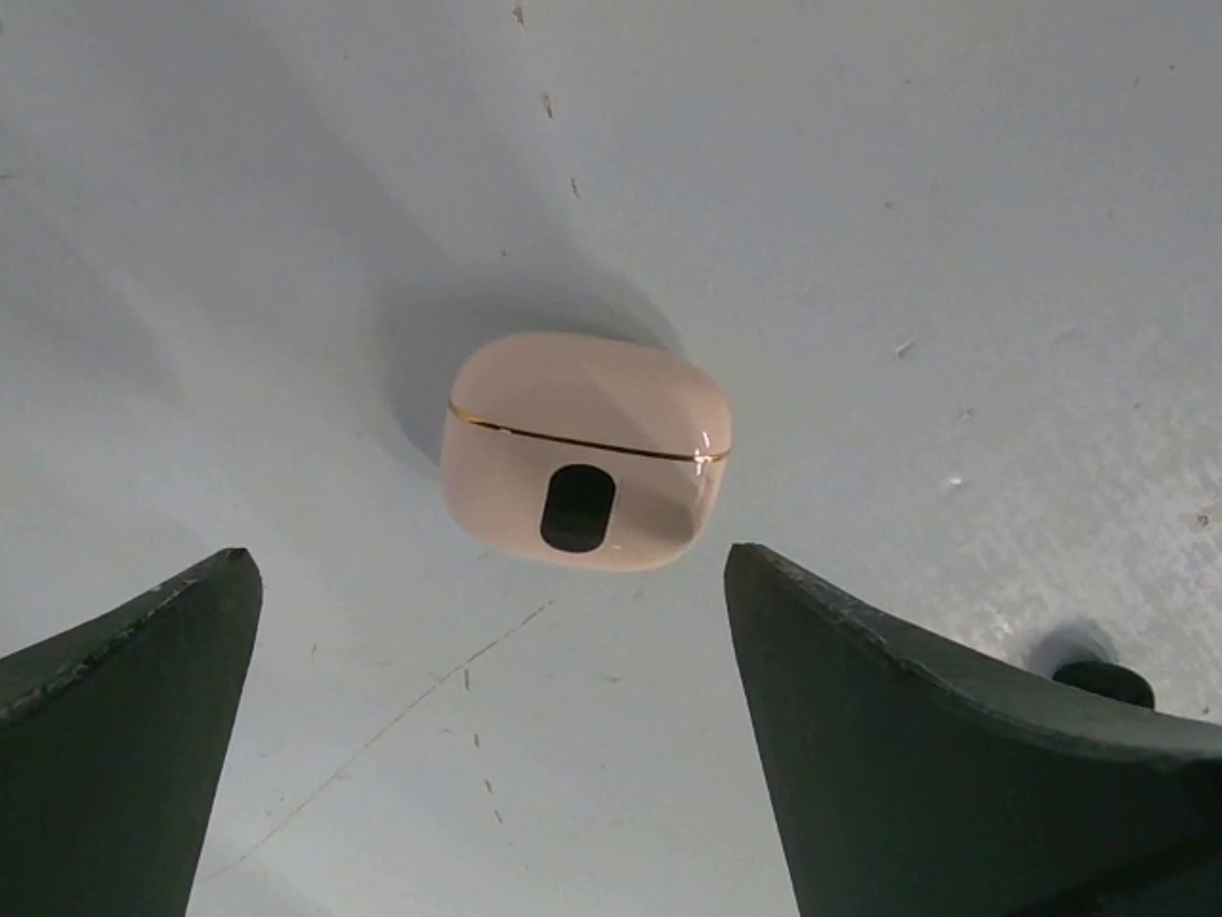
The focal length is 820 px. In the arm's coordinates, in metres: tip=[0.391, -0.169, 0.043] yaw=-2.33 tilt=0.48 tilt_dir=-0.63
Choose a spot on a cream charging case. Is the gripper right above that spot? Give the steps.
Cream charging case: at (585, 438)
Where the gripper would land: (494, 537)
Error right in the picture ≈ 0.017 m
Error up in the picture ≈ 0.021 m
Picture right, in the arm's axes = (cos(yaw), sin(yaw)) = (cos(-2.33), sin(-2.33)) = (-0.688, -0.725)
Picture up, in the arm's axes = (-sin(yaw), cos(yaw)) = (0.725, -0.688)
Move = error right × picture right + error up × picture up = 0.017 × (-0.688, -0.725) + 0.021 × (0.725, -0.688) = (0.004, -0.027) m
New position = tip + move = (0.391, -0.169) + (0.004, -0.027) = (0.395, -0.196) m
Length of the move = √(0.004² + (-0.027)²) = 0.027 m
Lined up (within 0.02 m)? 0.027 ≥ 0.02, so no
